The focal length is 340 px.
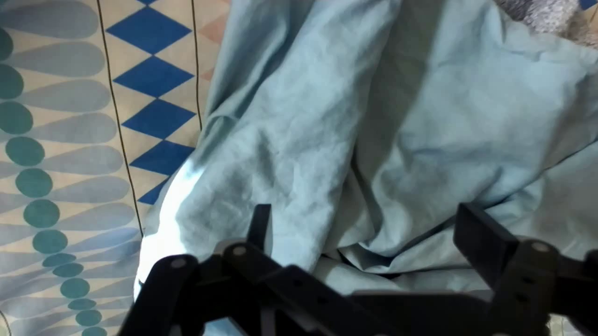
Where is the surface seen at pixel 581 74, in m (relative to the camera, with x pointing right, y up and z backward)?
(0.155, 0.053, -0.190)

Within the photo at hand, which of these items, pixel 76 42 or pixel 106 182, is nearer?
pixel 76 42

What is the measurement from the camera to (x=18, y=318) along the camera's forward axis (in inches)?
9.57

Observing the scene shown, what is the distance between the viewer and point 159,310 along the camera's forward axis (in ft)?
0.286

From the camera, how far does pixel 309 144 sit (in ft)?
0.592

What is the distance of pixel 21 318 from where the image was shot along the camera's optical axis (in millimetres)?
243

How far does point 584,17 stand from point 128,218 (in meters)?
0.327

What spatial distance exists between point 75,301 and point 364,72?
0.835ft

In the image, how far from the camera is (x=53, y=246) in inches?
8.58

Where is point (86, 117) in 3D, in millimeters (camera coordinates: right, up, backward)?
(-120, 30, -191)

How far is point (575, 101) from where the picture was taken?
0.200 meters

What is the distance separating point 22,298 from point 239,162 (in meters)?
0.189

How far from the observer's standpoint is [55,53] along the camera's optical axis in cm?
17.7

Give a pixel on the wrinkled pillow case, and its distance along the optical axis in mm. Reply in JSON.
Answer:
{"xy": [299, 140], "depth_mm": 180}

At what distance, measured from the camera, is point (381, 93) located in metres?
0.207

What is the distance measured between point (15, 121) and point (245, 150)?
0.405ft

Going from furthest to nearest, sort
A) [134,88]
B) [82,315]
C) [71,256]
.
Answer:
[82,315] > [71,256] > [134,88]
